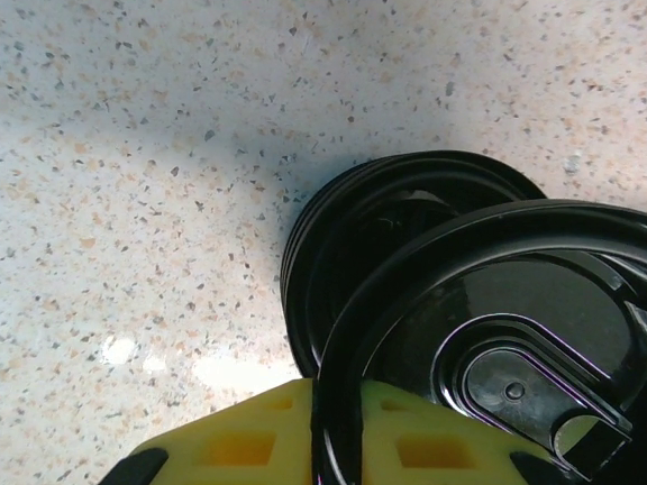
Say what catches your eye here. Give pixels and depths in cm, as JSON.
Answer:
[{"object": "black lid", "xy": [501, 344], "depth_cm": 10.2}]

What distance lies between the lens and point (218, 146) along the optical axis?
0.166 m

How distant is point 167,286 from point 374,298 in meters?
0.119

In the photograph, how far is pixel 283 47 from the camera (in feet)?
0.530

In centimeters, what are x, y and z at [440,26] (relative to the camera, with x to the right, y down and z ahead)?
(4.5, -8.3, 16.6)

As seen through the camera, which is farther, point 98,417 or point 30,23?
point 98,417

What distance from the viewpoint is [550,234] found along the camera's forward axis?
73mm

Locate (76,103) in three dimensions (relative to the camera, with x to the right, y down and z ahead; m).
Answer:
(-0.089, -0.050, 0.157)

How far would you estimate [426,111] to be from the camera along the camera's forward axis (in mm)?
172

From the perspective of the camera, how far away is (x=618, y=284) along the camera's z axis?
0.095 meters

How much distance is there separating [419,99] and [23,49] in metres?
0.144

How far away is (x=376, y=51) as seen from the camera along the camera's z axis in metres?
0.166

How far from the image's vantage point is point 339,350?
0.270 ft

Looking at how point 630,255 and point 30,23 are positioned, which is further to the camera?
point 30,23

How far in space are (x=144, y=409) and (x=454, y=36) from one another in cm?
19.6

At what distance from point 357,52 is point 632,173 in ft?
0.432

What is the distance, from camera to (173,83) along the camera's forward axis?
16.0cm

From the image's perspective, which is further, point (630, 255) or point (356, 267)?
point (356, 267)
